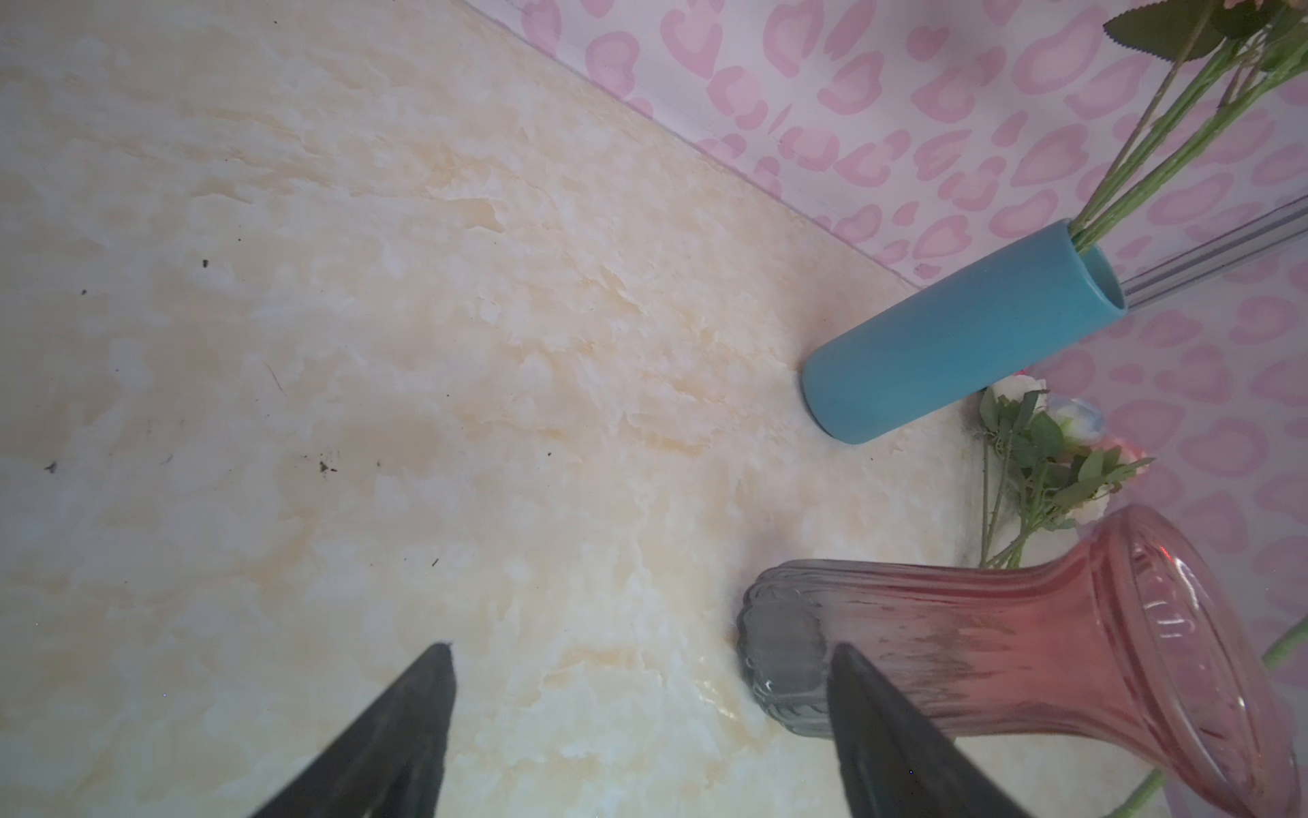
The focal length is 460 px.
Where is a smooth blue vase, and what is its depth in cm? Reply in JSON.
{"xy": [1029, 299], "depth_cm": 30.3}
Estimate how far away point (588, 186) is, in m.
0.42
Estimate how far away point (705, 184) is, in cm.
50.8
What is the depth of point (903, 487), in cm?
47.9
